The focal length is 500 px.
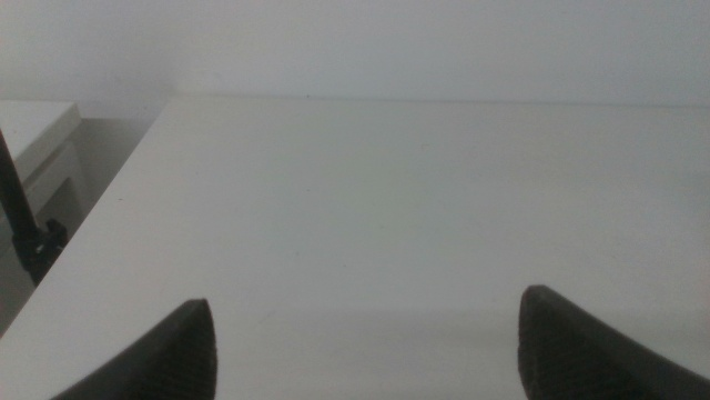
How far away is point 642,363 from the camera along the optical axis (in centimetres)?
8.0

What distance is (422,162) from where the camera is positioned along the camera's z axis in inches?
19.36

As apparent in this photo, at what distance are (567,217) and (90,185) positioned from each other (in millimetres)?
583

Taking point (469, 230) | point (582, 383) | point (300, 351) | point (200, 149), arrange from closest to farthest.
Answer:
point (582, 383), point (300, 351), point (469, 230), point (200, 149)

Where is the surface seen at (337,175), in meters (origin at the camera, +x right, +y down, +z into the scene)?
(-0.021, -0.026, 0.467)

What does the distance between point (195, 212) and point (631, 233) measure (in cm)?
35.0

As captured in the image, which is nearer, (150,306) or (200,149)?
(150,306)

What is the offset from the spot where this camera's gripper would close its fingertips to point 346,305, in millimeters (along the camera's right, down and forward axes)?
(-13, 38, 208)

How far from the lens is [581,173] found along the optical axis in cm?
48.3

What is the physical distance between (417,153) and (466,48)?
180 mm

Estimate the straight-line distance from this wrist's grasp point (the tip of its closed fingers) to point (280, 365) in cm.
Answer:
18.5

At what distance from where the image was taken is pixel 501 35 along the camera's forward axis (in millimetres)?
600

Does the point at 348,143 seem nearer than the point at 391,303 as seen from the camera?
No

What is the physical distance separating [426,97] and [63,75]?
1.417ft

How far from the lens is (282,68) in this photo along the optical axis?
0.594 meters

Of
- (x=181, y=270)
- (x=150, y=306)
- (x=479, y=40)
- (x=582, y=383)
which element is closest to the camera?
(x=582, y=383)

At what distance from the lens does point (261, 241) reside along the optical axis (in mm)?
378

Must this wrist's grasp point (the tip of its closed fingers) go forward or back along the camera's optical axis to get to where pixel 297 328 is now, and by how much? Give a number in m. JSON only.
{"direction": "forward", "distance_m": 0.189}

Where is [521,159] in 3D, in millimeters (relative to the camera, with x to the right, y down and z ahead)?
(162, -43, 505)

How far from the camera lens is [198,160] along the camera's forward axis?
47.9 centimetres

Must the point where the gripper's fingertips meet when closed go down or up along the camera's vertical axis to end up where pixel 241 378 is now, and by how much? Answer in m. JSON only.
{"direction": "down", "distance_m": 0.068}

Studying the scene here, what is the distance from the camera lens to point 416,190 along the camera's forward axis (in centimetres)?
44.9

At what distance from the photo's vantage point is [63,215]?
58.1 centimetres

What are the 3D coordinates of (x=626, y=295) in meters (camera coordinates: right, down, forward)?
(0.181, 0.063, 0.344)

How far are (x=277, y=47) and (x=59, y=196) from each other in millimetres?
299

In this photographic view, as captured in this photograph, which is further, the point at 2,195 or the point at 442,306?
the point at 2,195

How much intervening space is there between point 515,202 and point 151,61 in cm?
43.7
